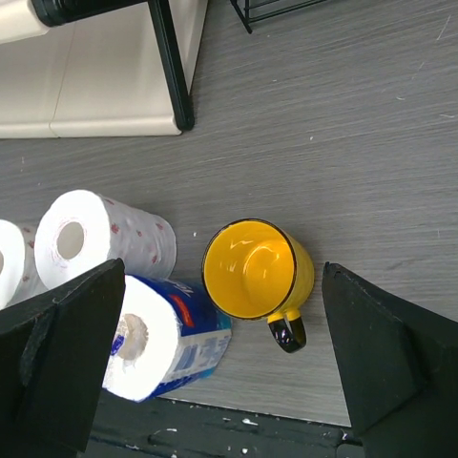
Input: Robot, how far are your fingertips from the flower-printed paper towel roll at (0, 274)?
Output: around 14.4in
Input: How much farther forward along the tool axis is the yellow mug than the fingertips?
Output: around 5.2in
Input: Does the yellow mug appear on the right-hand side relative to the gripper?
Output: yes
